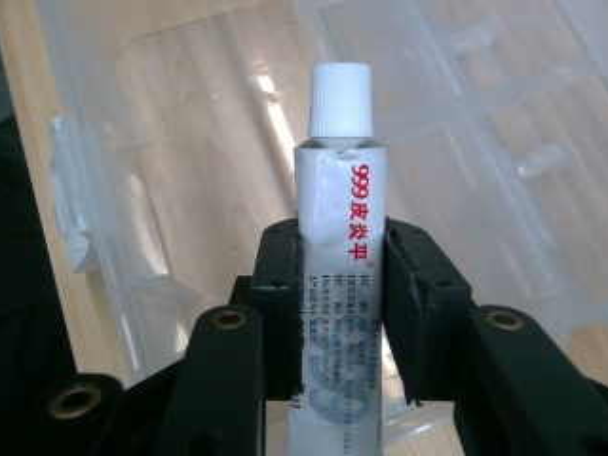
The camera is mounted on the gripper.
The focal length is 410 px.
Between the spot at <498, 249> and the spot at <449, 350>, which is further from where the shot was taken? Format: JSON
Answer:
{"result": "spot at <498, 249>"}
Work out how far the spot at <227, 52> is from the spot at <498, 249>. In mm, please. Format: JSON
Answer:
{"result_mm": 254}
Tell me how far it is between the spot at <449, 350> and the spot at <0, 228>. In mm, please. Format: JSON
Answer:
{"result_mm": 315}
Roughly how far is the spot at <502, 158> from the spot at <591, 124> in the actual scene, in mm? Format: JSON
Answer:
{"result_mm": 83}
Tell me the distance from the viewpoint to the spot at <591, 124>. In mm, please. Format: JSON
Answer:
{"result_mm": 324}
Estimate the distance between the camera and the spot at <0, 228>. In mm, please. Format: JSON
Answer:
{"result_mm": 284}
